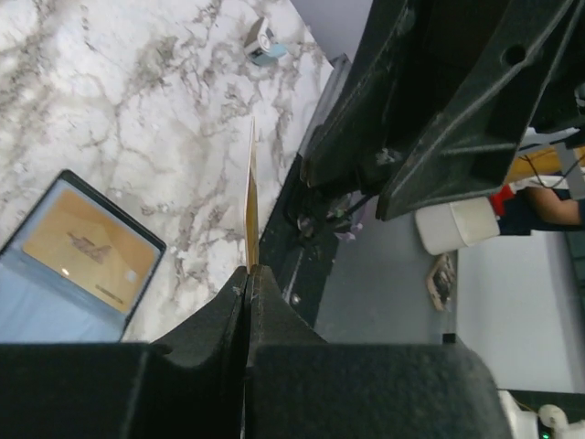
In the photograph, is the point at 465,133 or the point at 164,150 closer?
the point at 465,133

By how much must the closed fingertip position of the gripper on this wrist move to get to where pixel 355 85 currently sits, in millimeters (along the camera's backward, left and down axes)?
(-36, -44, -82)

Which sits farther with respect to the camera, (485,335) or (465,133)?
(485,335)

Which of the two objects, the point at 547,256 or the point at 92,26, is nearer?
the point at 92,26

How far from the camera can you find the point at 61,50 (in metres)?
0.31

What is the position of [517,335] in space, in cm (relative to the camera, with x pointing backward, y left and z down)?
(-226.5, -125.6, 64.7)

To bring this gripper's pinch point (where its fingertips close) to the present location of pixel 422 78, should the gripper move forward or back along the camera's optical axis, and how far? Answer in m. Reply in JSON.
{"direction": "forward", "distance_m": 0.060}

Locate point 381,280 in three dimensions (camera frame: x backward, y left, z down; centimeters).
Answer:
(-66.1, -14.6, 10.0)

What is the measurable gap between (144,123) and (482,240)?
0.76 m

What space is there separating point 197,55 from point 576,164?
71.8 cm

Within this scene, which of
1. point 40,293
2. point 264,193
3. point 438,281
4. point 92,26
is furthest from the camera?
point 438,281

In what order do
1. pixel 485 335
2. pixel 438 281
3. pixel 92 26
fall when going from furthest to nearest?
pixel 485 335, pixel 438 281, pixel 92 26

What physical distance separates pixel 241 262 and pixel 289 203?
0.12m

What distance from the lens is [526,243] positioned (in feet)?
8.44

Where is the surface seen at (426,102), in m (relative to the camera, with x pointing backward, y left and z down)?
(-0.211, -0.069, -0.061)

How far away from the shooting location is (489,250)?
2666 millimetres

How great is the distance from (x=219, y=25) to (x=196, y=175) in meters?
0.21

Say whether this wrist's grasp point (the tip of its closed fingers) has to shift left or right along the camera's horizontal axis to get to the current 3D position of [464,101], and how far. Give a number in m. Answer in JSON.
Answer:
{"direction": "right", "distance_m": 0.084}

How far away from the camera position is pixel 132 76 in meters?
0.36

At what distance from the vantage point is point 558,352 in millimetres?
2117

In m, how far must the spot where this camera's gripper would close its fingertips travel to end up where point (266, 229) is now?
0.31

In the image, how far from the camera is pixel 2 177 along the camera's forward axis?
253 millimetres

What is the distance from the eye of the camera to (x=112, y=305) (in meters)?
0.28

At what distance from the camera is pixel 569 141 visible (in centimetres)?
50.7

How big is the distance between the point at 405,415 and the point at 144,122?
37.4cm

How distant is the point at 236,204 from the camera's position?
1.414 feet
